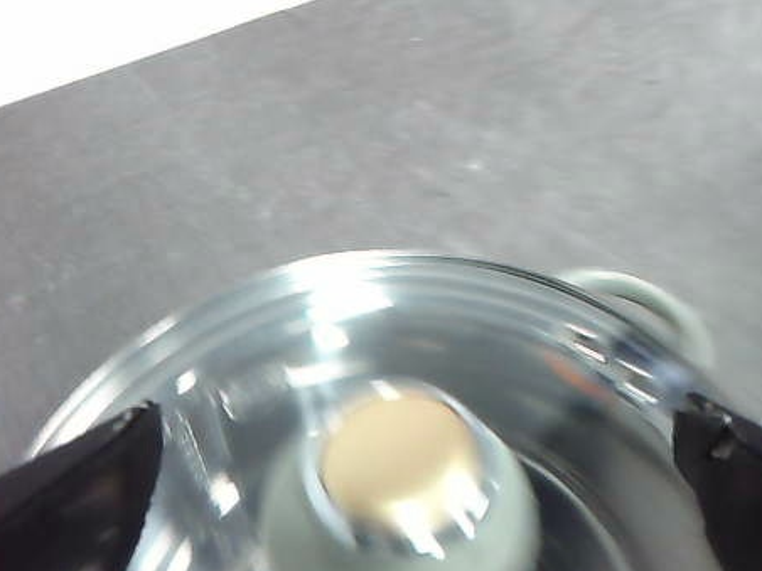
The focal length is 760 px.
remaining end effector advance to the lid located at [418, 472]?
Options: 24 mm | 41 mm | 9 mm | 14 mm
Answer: 41 mm
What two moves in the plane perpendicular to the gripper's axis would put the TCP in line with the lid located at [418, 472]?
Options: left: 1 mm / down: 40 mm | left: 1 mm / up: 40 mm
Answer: left: 1 mm / down: 40 mm
